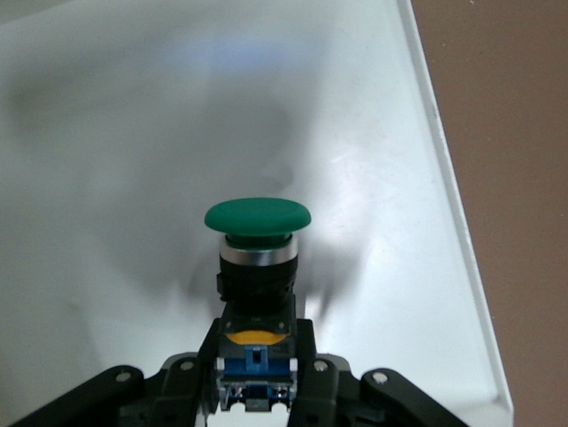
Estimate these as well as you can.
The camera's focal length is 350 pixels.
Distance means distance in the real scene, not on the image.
- measured distance pixel x=496, y=340 to pixel x=259, y=69: 0.253 m.
- closer: pixel x=185, y=394 or the button at x=257, y=267: Pixel x=185, y=394.
- additional distance pixel x=422, y=59 beyond pixel x=17, y=290: 0.030 m.
- nearer of pixel x=452, y=57 and pixel x=133, y=402: Pixel x=133, y=402.
